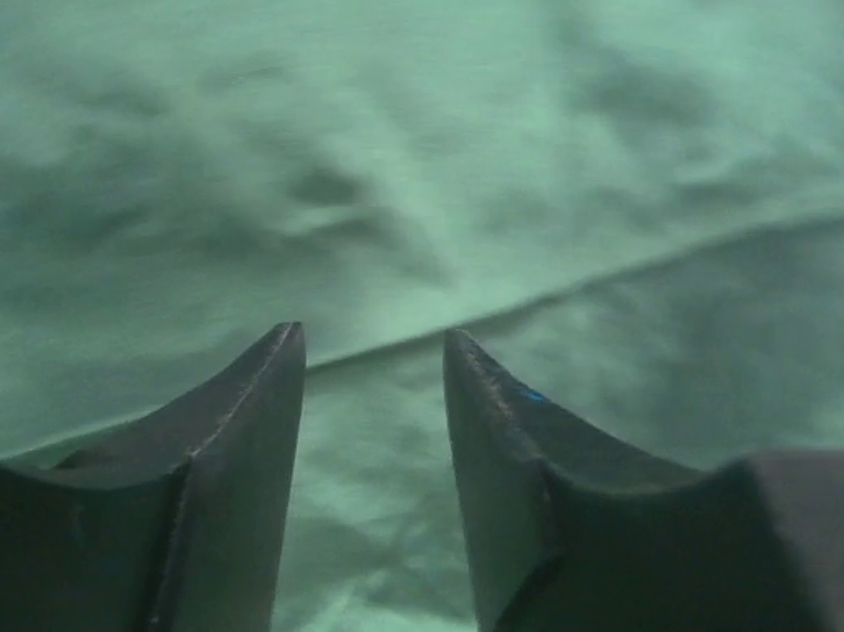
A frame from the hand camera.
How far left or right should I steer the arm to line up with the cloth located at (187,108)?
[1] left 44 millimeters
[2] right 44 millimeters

1

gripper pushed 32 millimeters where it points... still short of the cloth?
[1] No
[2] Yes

2

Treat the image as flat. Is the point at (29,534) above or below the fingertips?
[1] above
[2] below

2

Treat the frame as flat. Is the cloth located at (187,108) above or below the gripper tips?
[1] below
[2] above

2

